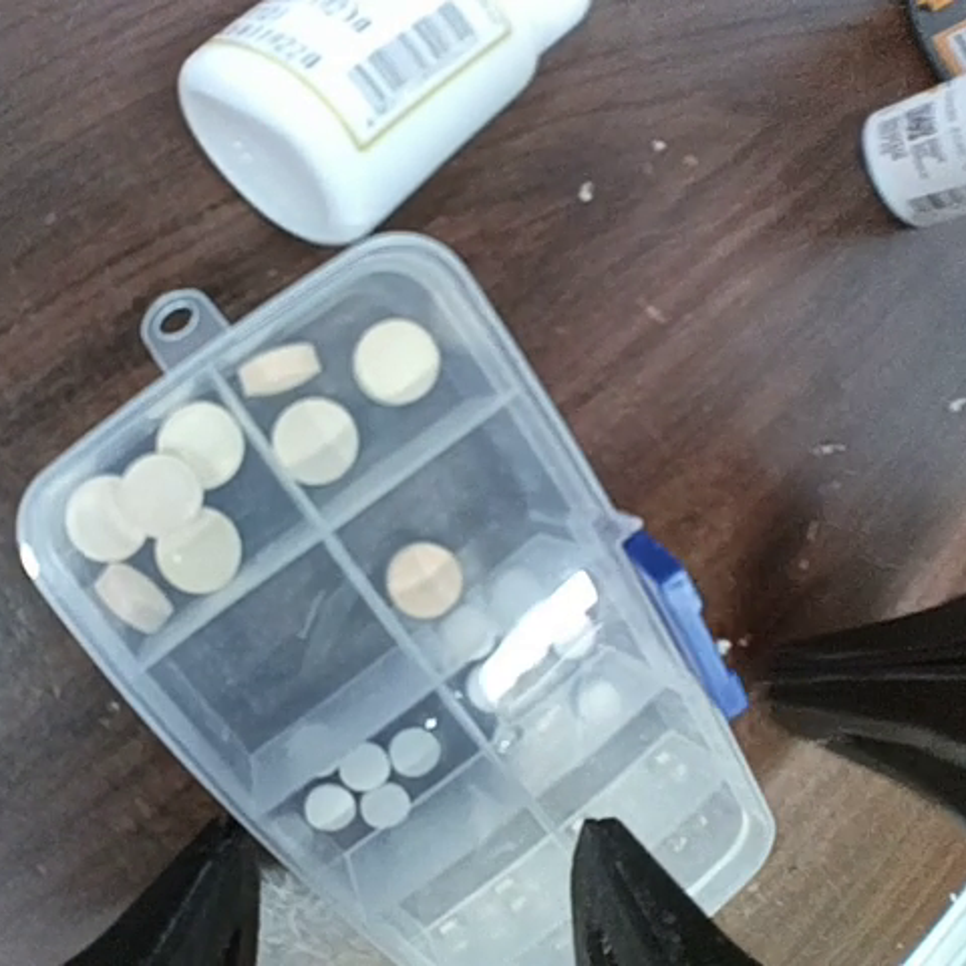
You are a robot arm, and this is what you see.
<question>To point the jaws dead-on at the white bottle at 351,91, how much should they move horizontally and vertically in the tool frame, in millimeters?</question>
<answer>left 8 mm, then up 101 mm</answer>
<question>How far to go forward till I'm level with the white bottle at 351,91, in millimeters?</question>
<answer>16 mm</answer>
